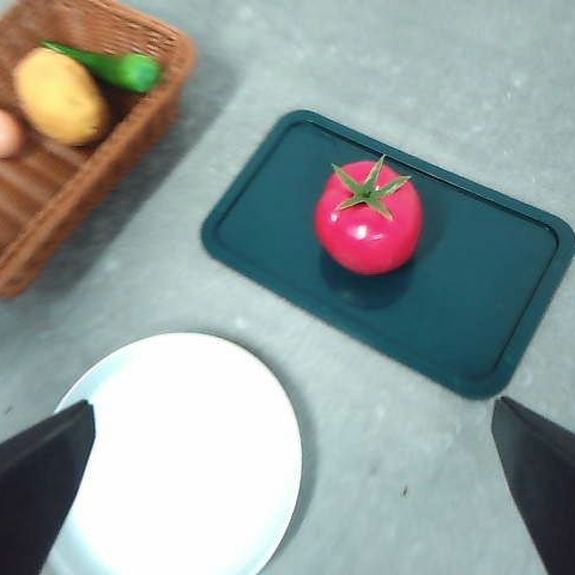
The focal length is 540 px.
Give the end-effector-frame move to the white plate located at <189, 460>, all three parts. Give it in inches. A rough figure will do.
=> 3 inches to the left, 7 inches down and 8 inches forward.
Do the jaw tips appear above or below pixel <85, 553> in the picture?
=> The jaw tips appear above pixel <85, 553> in the picture.
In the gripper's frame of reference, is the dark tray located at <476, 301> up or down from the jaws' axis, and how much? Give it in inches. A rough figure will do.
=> It's 3 inches down.
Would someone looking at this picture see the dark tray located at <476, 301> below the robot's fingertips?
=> No.
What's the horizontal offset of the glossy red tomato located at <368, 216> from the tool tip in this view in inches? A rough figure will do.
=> Roughly 2 inches to the right.
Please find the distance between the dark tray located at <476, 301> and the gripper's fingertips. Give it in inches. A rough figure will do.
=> It's 12 inches.
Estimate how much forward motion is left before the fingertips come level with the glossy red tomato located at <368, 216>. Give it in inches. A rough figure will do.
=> Still 10 inches.
